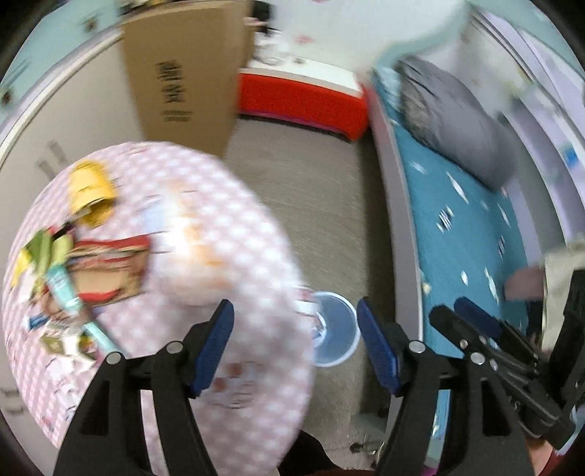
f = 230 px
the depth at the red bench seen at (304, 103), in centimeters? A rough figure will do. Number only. 111
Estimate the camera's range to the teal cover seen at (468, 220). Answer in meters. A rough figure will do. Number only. 0.82
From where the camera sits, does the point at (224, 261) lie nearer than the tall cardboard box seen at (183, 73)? Yep.
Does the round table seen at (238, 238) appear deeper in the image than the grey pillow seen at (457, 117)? Nope.
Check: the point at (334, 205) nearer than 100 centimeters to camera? Nope.
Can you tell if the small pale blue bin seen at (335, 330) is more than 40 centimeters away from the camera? Yep.
